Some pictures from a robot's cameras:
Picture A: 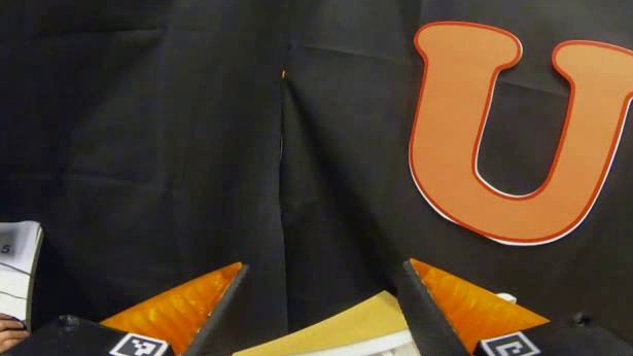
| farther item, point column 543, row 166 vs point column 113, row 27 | Point column 113, row 27. |
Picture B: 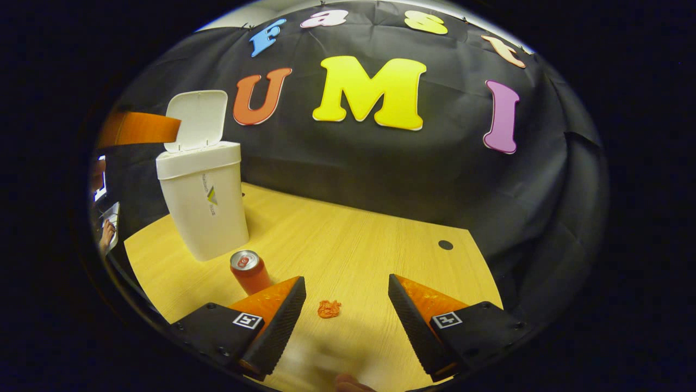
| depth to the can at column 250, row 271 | 19.9 cm. |
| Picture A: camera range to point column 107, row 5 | 42.7 cm. |
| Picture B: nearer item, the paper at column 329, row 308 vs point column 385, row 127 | The paper at column 329, row 308. |
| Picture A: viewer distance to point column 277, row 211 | 70.4 cm. |
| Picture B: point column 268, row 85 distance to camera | 52.2 cm. |
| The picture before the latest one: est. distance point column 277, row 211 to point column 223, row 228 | 13.6 cm. |
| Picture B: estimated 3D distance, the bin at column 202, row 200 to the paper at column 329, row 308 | 35.2 cm. |
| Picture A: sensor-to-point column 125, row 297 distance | 76.6 cm. |
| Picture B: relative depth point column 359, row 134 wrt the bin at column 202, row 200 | 23.4 cm. |
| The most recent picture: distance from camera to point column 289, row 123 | 55.6 cm. |
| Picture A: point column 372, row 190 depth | 50.5 cm. |
